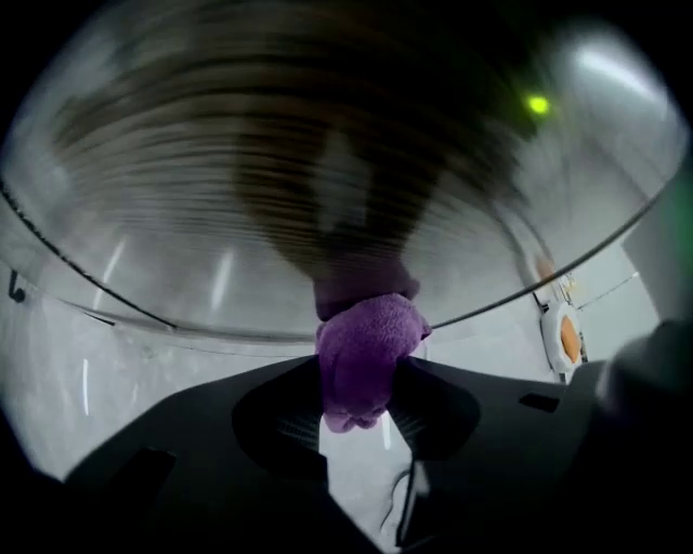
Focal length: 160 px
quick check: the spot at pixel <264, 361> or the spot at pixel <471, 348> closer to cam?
the spot at pixel <264, 361>
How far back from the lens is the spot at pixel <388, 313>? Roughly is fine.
about 86 millimeters
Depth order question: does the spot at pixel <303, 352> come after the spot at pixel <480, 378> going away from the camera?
yes
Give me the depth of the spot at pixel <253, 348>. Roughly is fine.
about 347 millimeters
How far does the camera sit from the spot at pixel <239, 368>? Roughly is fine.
about 315 millimeters
